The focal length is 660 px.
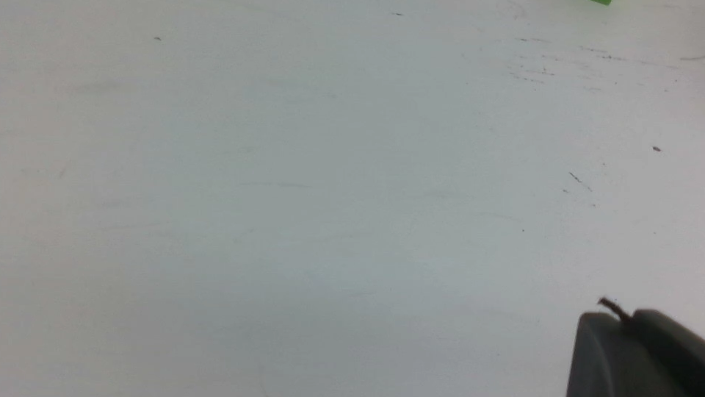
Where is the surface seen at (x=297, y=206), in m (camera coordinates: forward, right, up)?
(0.276, -0.023, -0.004)

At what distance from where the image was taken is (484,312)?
25.5 centimetres

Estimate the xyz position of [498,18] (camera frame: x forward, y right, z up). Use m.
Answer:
(0.412, 0.091, 0.113)

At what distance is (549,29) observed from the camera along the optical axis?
413 millimetres

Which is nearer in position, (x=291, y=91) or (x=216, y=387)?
(x=216, y=387)

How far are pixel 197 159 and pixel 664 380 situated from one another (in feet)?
0.748

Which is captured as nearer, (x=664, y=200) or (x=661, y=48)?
(x=664, y=200)

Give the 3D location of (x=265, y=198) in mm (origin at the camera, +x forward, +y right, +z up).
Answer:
(277, -36, 0)

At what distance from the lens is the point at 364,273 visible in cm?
25.8

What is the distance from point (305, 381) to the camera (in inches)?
8.73

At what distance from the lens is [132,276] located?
0.785 feet

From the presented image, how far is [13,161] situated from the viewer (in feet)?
0.881

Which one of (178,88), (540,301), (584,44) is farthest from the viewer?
(584,44)

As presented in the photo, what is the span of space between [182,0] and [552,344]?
10.35 inches

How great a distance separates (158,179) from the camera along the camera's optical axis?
10.78 inches

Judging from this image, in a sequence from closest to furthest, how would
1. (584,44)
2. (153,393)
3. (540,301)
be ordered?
(153,393)
(540,301)
(584,44)

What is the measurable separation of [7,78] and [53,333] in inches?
5.57

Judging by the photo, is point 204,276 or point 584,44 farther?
point 584,44

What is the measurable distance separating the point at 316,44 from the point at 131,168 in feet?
0.427

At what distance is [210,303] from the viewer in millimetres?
237

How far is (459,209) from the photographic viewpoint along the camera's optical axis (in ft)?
0.958

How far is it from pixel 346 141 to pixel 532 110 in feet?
0.356

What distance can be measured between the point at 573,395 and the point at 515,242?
172mm
